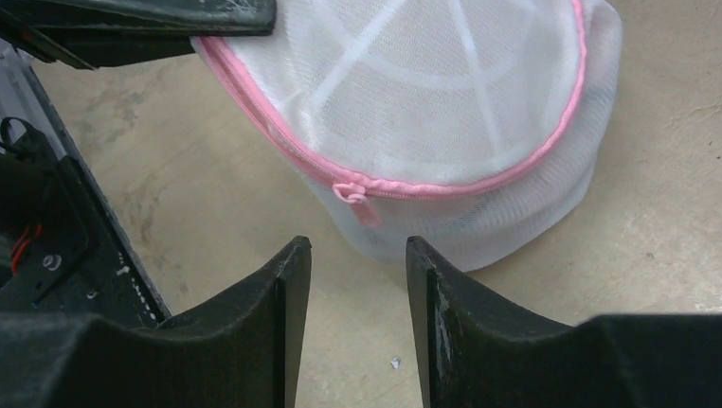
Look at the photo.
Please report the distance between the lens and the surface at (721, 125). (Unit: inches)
8 in
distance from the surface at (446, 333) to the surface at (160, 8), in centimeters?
13 cm
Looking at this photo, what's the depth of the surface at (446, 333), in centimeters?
8 cm
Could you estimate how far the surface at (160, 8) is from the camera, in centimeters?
13 cm
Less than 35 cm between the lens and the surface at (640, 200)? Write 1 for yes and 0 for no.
1
